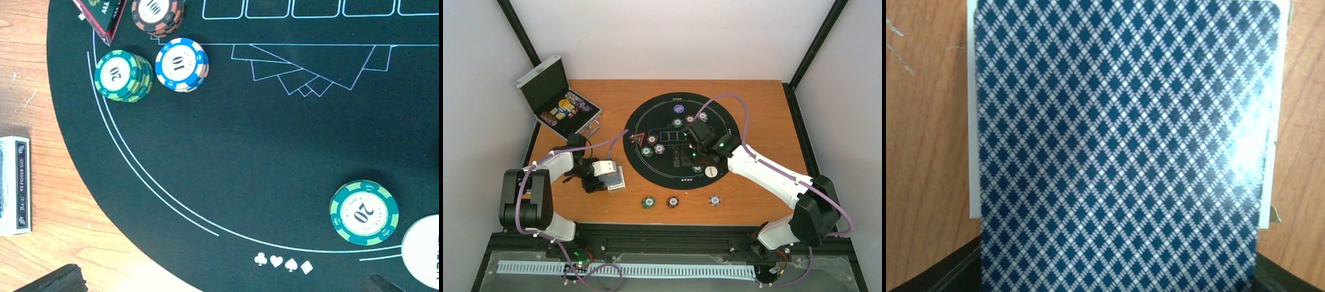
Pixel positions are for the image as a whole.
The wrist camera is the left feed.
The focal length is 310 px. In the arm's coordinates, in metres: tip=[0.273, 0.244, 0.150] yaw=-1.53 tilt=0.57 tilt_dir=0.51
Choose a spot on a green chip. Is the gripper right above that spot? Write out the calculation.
Green chip: at (365, 213)
Going straight down, the gripper lands at: (276, 235)
Offset right in the image ~ 0.057 m
Offset up in the image ~ 0.018 m
Image right, in the arm's axes = (cos(yaw), sin(yaw)) = (cos(-1.53), sin(-1.53)) = (0.041, -0.999)
Image up, in the arm's axes = (-sin(yaw), cos(yaw)) = (0.999, 0.041)
Move = offset right * image right + offset up * image up = 0.057 * (0.041, -0.999) + 0.018 * (0.999, 0.041) = (0.020, -0.056) m
Goal = tip + move = (0.273, 0.244) + (0.020, -0.056) = (0.293, 0.188) m
Distance to move = sqrt(0.020**2 + (-0.056)**2) = 0.059 m
Lined up (within 0.02 m)? 0.059 >= 0.02, so no
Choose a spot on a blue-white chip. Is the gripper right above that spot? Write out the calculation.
Blue-white chip: at (181, 64)
Going straight down, the gripper lands at: (276, 235)
Offset right in the image ~ -0.070 m
Offset up in the image ~ 0.128 m
Image right, in the arm's axes = (cos(yaw), sin(yaw)) = (cos(-1.53), sin(-1.53)) = (0.041, -0.999)
Image up, in the arm's axes = (-sin(yaw), cos(yaw)) = (0.999, 0.041)
Move = offset right * image right + offset up * image up = -0.070 * (0.041, -0.999) + 0.128 * (0.999, 0.041) = (0.125, 0.075) m
Goal = tip + move = (0.273, 0.244) + (0.125, 0.075) = (0.398, 0.319) m
Distance to move = sqrt(0.125**2 + 0.075**2) = 0.146 m
Lined up (within 0.02 m)? 0.146 >= 0.02, so no
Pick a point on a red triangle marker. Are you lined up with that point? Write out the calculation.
Red triangle marker: at (100, 4)
Going straight down, the gripper lands at: (276, 235)
Offset right in the image ~ -0.151 m
Offset up in the image ~ 0.194 m
Image right, in the arm's axes = (cos(yaw), sin(yaw)) = (cos(-1.53), sin(-1.53)) = (0.041, -0.999)
Image up, in the arm's axes = (-sin(yaw), cos(yaw)) = (0.999, 0.041)
Move = offset right * image right + offset up * image up = -0.151 * (0.041, -0.999) + 0.194 * (0.999, 0.041) = (0.188, 0.159) m
Goal = tip + move = (0.273, 0.244) + (0.188, 0.159) = (0.461, 0.403) m
Distance to move = sqrt(0.188**2 + 0.159**2) = 0.246 m
Lined up (within 0.02 m)? 0.246 >= 0.02, so no
